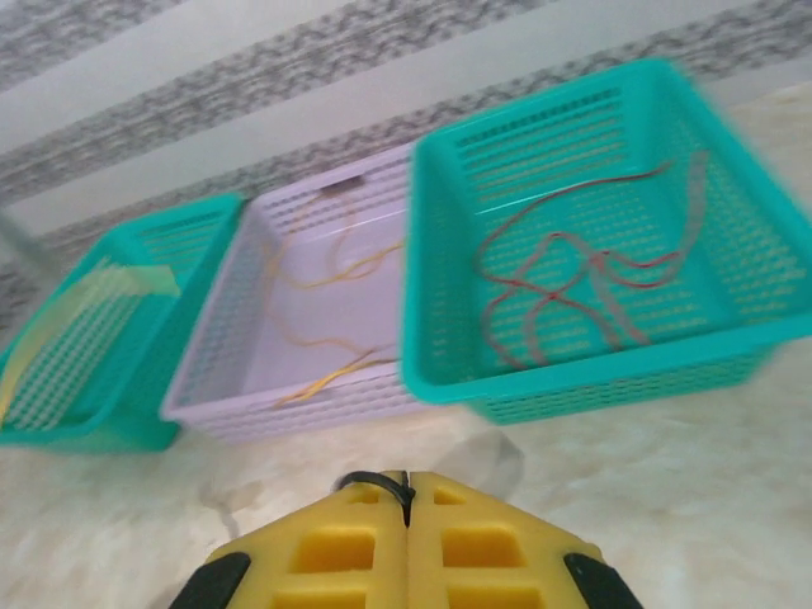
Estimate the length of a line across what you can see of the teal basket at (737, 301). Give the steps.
Actual size ≈ 25.7 cm
Edge pixels: (409, 272), (792, 204)
Apparent size = √((792 - 409)² + (272 - 204)²) = 389 px
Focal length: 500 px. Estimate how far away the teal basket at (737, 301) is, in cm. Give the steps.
Depth = focal length · actual size / apparent size = 500 · 25.7 / 389 = 33.0 cm
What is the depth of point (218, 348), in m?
0.523
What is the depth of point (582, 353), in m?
0.409
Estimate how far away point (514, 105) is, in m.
0.519
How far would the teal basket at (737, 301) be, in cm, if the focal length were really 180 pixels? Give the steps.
Depth = focal length · actual size / apparent size = 180 · 25.7 / 389 = 11.9 cm
